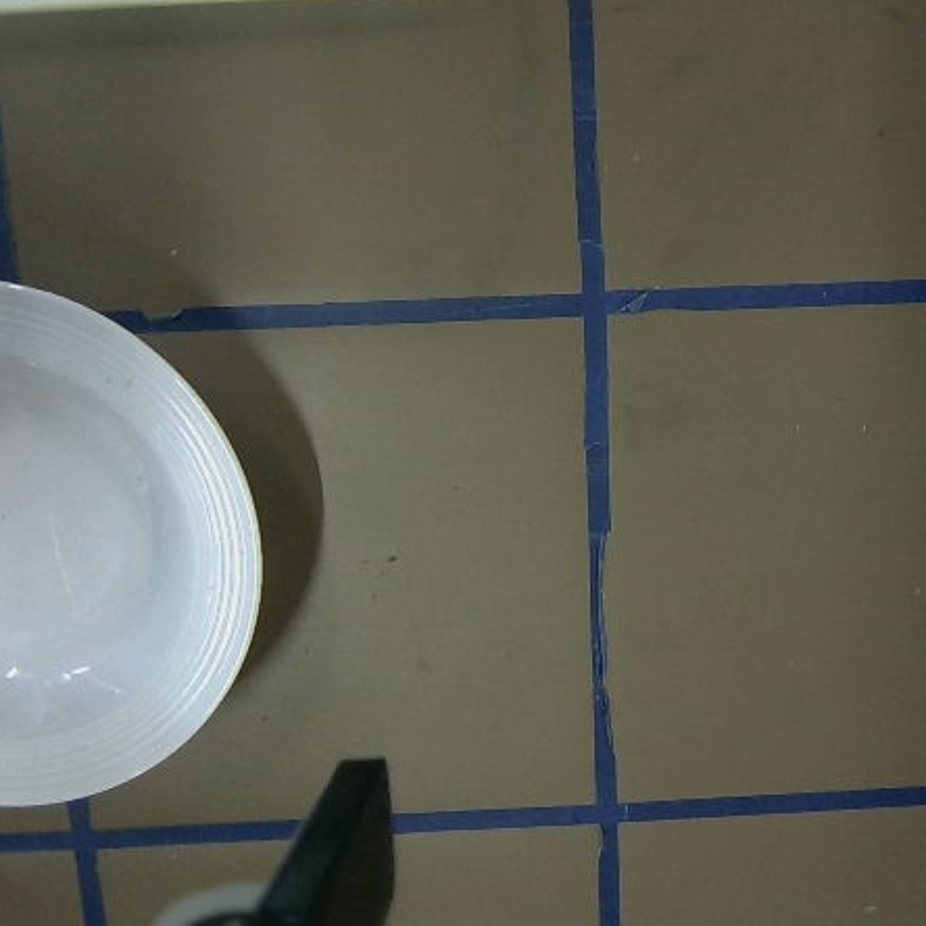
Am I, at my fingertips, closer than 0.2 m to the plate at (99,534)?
nope
